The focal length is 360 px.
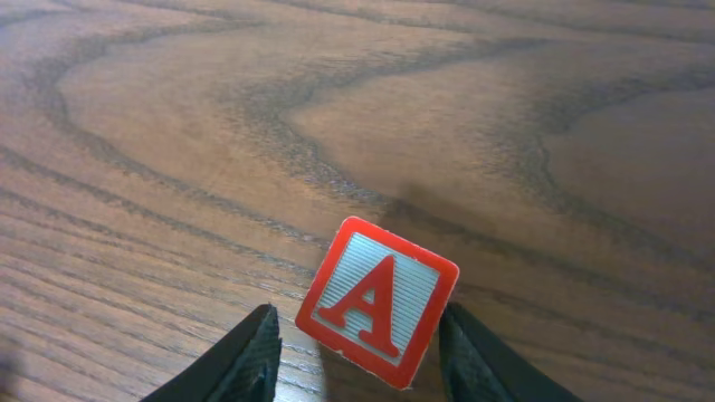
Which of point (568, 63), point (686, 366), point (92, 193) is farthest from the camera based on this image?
point (92, 193)

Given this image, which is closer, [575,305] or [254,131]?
[575,305]

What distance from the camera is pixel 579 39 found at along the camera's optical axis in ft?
0.40

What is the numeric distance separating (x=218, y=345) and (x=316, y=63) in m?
0.10

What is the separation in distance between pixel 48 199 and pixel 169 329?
0.08 m

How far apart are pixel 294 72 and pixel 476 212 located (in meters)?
0.09

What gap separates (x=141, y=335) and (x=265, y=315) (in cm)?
6.5

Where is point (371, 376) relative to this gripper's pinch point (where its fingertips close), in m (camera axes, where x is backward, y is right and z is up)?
(-0.012, 0.005, -0.017)

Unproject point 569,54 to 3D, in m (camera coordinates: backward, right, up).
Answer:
(-0.121, 0.073, 0.049)

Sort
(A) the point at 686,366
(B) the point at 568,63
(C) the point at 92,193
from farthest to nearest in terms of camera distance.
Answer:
(C) the point at 92,193, (B) the point at 568,63, (A) the point at 686,366

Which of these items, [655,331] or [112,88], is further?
[112,88]

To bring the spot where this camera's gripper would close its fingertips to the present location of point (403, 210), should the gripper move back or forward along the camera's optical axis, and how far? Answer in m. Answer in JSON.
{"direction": "forward", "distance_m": 0.023}

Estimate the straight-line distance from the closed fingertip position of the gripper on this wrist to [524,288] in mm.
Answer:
52

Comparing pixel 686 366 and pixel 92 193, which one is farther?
pixel 92 193

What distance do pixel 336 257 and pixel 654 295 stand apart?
8.9 cm

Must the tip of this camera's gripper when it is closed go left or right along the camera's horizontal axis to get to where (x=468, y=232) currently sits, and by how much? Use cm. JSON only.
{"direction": "right", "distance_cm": 3.6}

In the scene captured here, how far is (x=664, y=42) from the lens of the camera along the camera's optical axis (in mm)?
116

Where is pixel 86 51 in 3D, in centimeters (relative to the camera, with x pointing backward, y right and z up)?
(-16.3, -12.1, 6.7)

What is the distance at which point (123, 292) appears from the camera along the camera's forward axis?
0.420 ft

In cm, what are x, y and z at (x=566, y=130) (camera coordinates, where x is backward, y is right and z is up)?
(-11.5, 6.8, 2.2)

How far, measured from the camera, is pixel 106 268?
13.2 cm

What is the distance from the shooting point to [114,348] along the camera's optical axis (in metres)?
0.12

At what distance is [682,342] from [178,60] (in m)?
0.20

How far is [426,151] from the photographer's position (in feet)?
0.40

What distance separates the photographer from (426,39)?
5.21 inches

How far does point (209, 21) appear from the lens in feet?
0.50

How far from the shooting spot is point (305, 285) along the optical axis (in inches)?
4.60
